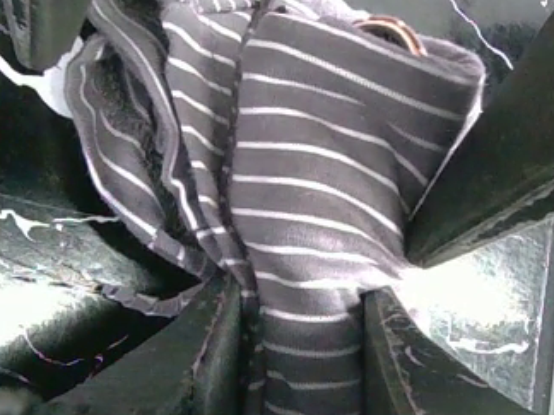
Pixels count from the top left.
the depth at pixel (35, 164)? 13.3cm.
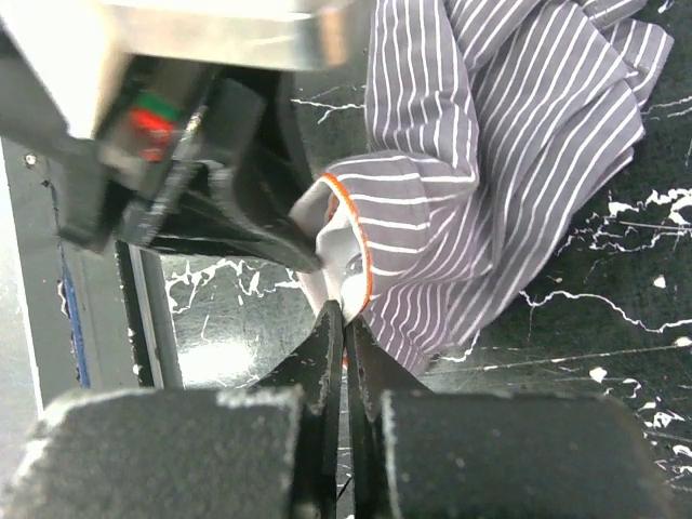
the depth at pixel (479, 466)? 3.0cm.
